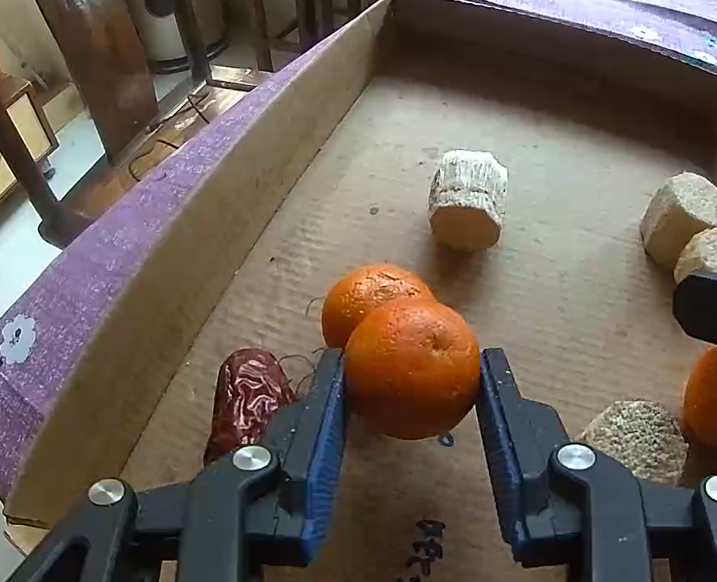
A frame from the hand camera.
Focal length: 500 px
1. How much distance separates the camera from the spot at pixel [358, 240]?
18.6 cm.
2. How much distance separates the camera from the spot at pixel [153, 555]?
7.2 cm.
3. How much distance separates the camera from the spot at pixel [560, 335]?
15.9 cm.
